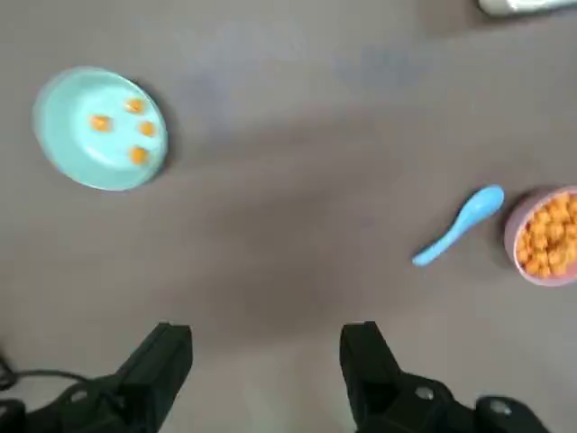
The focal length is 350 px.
I need to know if the blue spoon at (458, 225) is closer than 30 inches to the camera.
A) No B) Yes
B)

How far from the camera would you say the green bowl at (101, 130) is?
A) 72 inches B) 155 inches C) 15 inches D) 33 inches
C)

Give the 3D distance separating the bench at (298, 253) and the spot at pixel (25, 204).
A) 13 inches B) 28 inches C) 57 inches
A)

Estimate how far from the lens the pink bowl at (544, 235) is.
A) 30 inches B) 19 inches
B)

Checking: how far is the bench at (298, 253) from my camera right now?
A) 19 inches B) 108 inches C) 34 inches D) 60 inches
A)

Tell me which of the spot at pixel (161, 259) and the spot at pixel (308, 368) is more distant from the lens.
A) the spot at pixel (161, 259) B) the spot at pixel (308, 368)
B)

Checking: how far is the spot at pixel (470, 59) from my camera right now?
A) 16 inches B) 34 inches
A)

i need the depth for the spot at pixel (25, 204)
A) 8 inches B) 16 inches C) 11 inches D) 5 inches
B)

